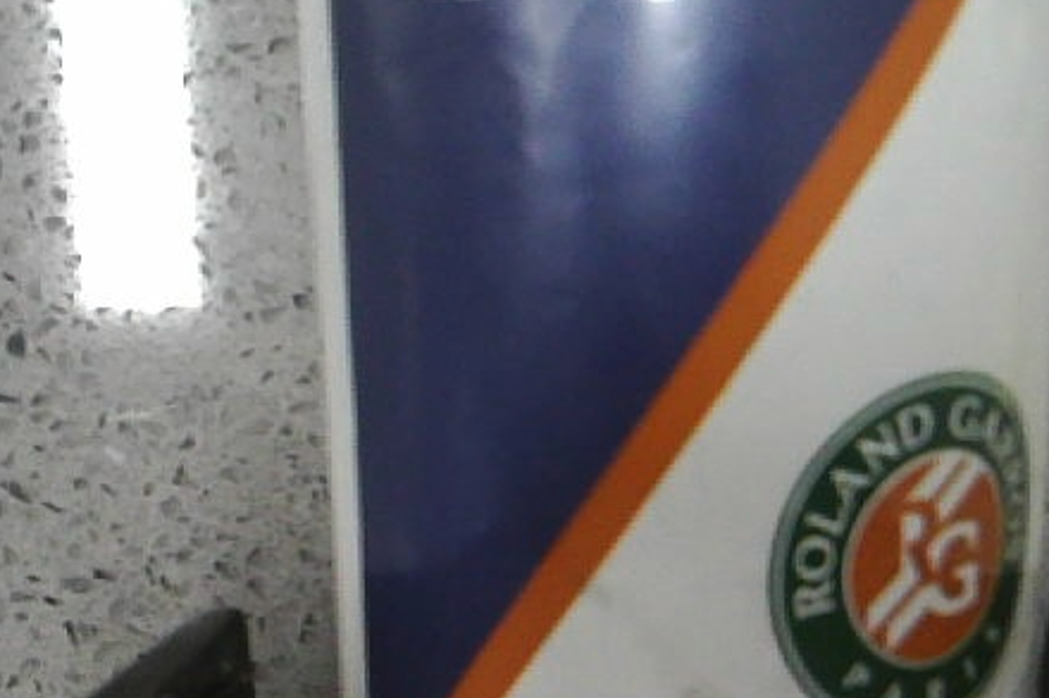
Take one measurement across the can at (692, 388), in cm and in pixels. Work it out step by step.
True size ≈ 6.2 cm
Edges: (330, 388), (1047, 388)
Size in the image = 1047 − 330 = 717 px
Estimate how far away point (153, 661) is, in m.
0.101
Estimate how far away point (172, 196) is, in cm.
14.6
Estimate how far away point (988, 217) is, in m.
0.091
